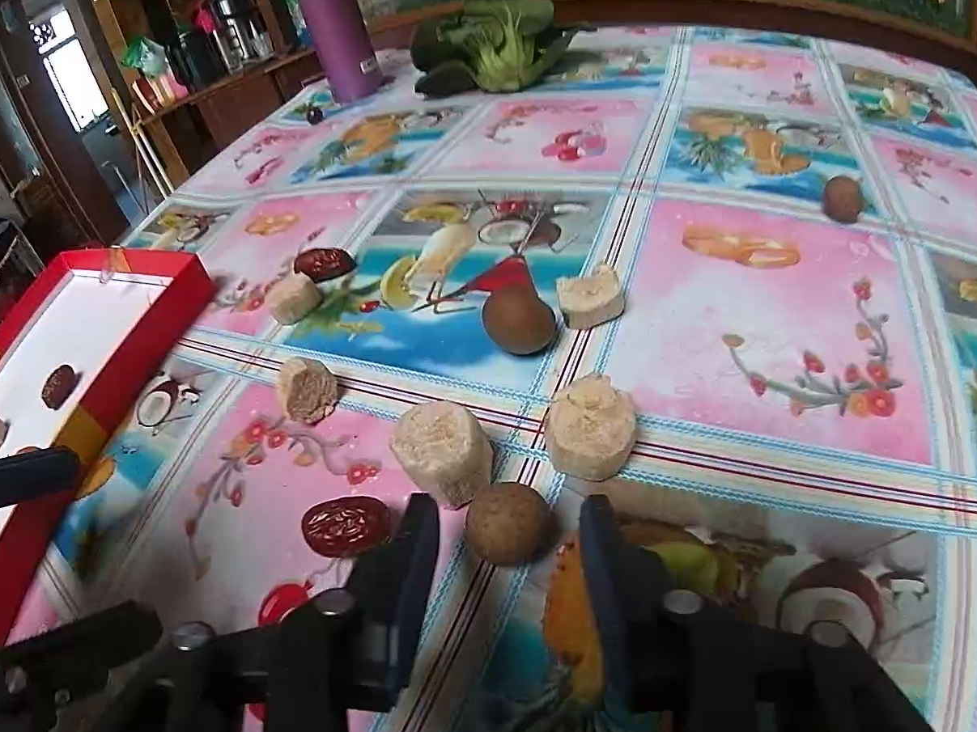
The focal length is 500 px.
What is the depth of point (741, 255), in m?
0.194
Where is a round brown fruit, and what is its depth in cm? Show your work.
Pixel: (511, 523)
Edges: (513, 482), (513, 568)
Apparent size = 568 - 482 = 86 px
Actual size ~ 2.2 cm
Depth = focal length * actual size / apparent size = 500 * 2.2 / 86 = 12.8 cm
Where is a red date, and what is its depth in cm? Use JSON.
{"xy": [345, 525], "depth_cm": 13.0}
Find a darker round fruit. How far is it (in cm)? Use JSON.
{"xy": [519, 321], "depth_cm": 16.8}
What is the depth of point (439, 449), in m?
0.130
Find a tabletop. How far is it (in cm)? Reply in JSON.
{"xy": [798, 333], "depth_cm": 16.2}
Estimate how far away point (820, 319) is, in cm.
16.4
